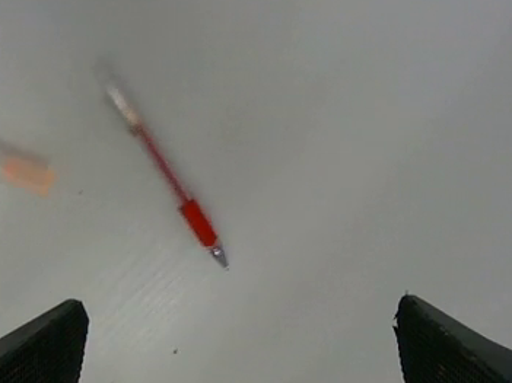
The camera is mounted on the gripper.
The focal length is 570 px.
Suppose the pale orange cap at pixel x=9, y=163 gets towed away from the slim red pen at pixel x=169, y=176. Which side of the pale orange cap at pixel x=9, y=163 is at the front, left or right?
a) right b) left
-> b
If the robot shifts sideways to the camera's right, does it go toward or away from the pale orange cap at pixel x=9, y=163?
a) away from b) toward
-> a
